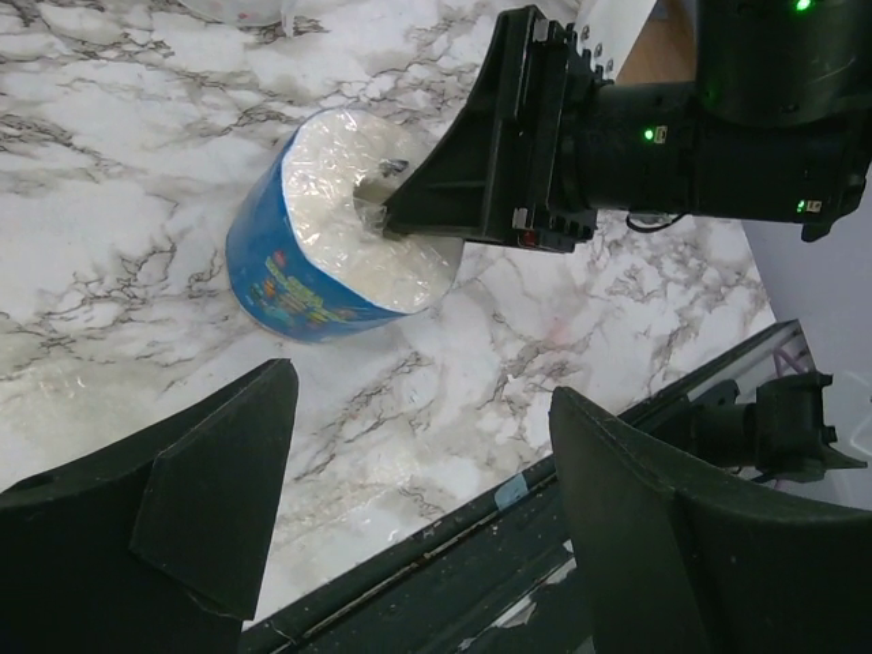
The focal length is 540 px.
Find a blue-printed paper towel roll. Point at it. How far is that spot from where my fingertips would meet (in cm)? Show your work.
Where the fingertips would meet: at (416, 400), depth ≈ 14.9 cm
Blue-printed paper towel roll: at (316, 275), depth ≈ 25.7 cm
Forward = object depth - fingertip depth = 25.7 - 14.9 = 10.8 cm
Right of the fingertips ≈ -5.3 cm
Down from the fingertips ≈ -4.6 cm
Total distance = √(forward² + right² + down²) = √(10.8² + (-5.3)² + (-4.6)²) = 12.9 cm
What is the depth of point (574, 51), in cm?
23.0
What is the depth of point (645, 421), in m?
0.523
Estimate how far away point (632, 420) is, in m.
0.516
